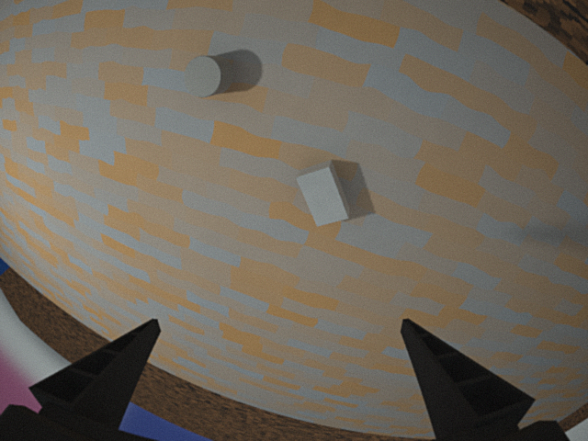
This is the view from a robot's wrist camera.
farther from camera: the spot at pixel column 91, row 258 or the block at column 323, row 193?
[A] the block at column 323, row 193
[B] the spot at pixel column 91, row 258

B

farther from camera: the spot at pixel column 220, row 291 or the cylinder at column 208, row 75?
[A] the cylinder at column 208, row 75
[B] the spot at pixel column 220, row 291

B

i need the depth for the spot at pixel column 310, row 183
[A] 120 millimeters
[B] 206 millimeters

B

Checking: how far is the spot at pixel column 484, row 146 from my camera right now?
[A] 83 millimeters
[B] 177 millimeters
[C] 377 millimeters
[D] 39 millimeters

B

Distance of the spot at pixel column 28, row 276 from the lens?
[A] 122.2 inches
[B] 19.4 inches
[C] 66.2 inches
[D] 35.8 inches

B

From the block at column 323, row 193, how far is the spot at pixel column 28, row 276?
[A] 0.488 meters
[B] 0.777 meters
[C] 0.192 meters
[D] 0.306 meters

B

